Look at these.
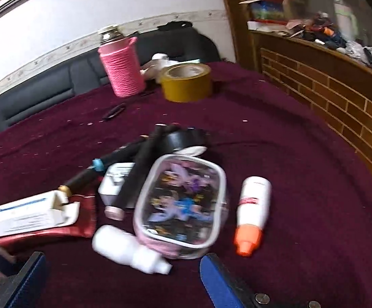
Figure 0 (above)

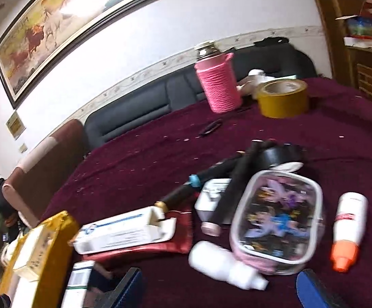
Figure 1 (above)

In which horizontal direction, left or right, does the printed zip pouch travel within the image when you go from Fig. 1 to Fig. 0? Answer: left
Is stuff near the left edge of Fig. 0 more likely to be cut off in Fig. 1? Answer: no
